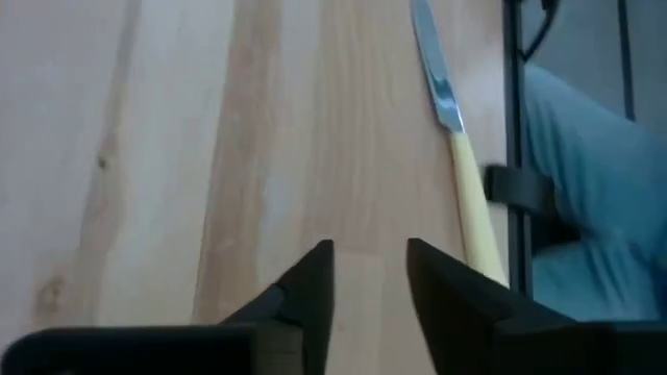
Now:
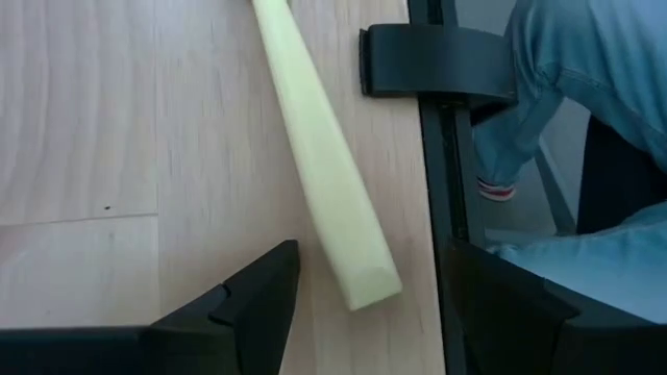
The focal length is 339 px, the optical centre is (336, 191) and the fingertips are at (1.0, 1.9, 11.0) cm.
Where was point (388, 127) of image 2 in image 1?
[495, 216]
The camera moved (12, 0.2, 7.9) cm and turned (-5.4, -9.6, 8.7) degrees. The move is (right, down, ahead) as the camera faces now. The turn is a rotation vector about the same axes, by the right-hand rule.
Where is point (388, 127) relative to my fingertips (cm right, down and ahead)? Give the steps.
Match in image 1: (495, 216)
Lens distortion: small
Corrected for the turn = (495, 216) rotated by (5.4, 9.6, -8.7) degrees = (571, 154)
Parallax in x = 571 - 388 = 183 px
Pixels from centre = 571 - 336 = 235 px
Depth = (focal length × move right - pixels from centre × move ahead) / parallax = (339 × 12 - 235 × 7.9) / 183 = (4068 - 1856.5) / 183 = 2211.5 / 183 = 12.1 cm
Right of the camera = (x - centre x) × depth / focal length = (388 - 336) × 12.1 / 339 = 1.9 cm
Down from the camera = (y - centre y) × depth / focal length = (127 - 191) × 12.1 / 339 = -2.3 cm
Offset = (right, down, depth) - fingertips = (1.9, -2.3, 12.1) - (1.0, 1.9, 11.0) = (0.9, -4.2, 1.1) cm
Would the fingertips close on that exact spot? no
